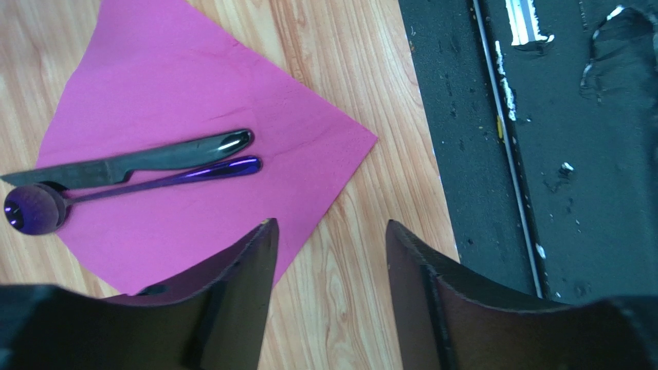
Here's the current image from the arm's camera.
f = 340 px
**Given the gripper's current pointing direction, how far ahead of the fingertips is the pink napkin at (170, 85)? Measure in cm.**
10.5 centimeters

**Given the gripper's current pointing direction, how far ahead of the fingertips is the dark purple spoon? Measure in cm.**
5.7 centimeters

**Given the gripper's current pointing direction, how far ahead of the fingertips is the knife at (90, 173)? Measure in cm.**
7.5 centimeters

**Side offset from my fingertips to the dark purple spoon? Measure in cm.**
left: 20.9 centimeters

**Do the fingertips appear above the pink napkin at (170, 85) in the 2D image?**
no

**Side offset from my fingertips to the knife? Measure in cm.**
left: 17.3 centimeters

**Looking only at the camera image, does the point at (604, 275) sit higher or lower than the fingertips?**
lower

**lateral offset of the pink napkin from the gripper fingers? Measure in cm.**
left: 10.5 centimeters

